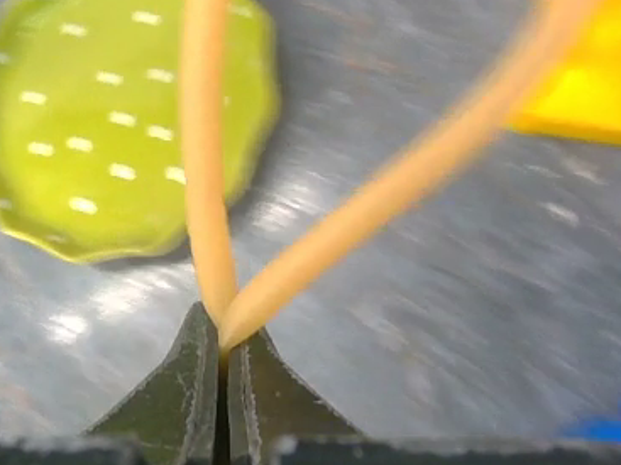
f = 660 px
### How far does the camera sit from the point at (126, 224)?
Approximately 36.8 centimeters

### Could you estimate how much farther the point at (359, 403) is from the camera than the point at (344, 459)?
Approximately 30.7 centimeters

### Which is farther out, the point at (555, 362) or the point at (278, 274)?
The point at (555, 362)

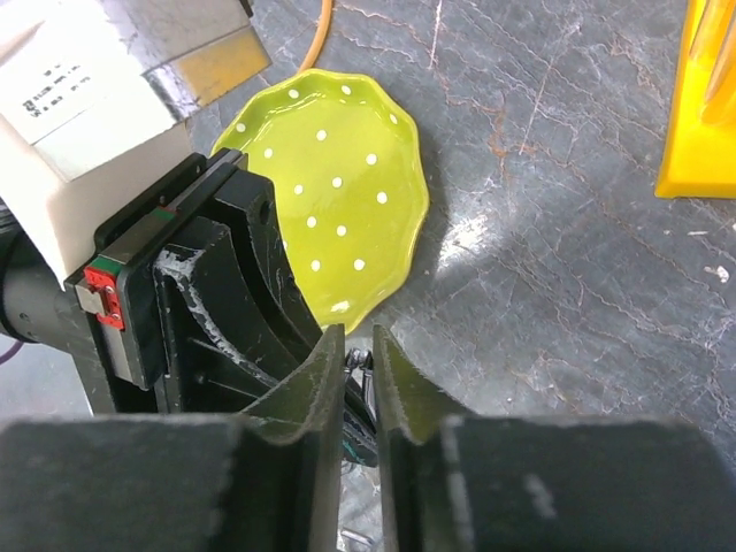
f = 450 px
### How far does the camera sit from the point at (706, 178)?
Approximately 21.7 centimeters

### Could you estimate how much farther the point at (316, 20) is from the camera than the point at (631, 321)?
Approximately 11.1 centimeters

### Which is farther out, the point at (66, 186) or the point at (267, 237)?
The point at (267, 237)

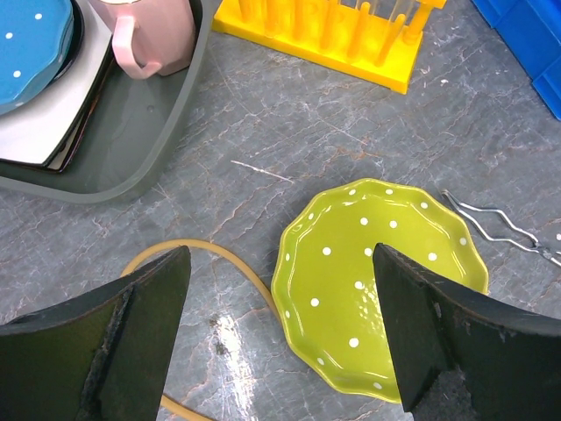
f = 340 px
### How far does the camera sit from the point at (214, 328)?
Approximately 31.8 centimeters

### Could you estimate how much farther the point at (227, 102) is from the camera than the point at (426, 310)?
Approximately 28.2 centimeters

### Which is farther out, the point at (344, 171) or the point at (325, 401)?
The point at (344, 171)

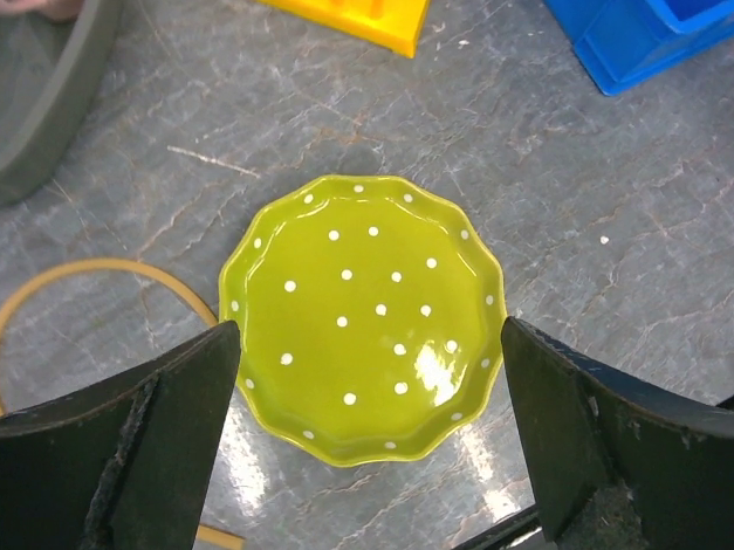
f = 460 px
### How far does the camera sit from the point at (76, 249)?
Approximately 31.2 centimeters

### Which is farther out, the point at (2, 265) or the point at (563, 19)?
The point at (563, 19)

